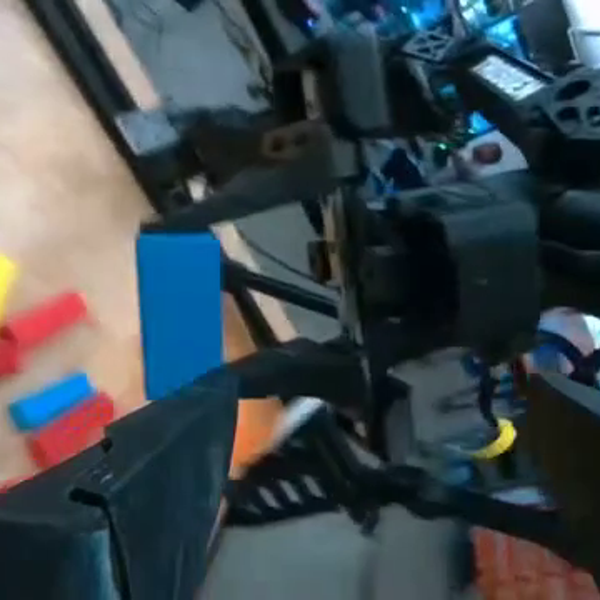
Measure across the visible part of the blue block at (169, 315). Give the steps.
True span ≈ 2.8 cm
Edge pixels: (140, 316), (220, 315)
Span in the image = √((220 − 140)² + (316 − 315)²) = 80 px
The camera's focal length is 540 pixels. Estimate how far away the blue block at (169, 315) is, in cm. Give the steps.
Depth = focal length × true span / span in the image = 540 × 2.8 / 80 = 18.9 cm
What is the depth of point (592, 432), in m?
0.083
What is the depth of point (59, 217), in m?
0.562
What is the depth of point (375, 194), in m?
0.241
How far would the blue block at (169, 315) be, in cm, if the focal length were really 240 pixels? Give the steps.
Depth = focal length × true span / span in the image = 240 × 2.8 / 80 = 8.4 cm
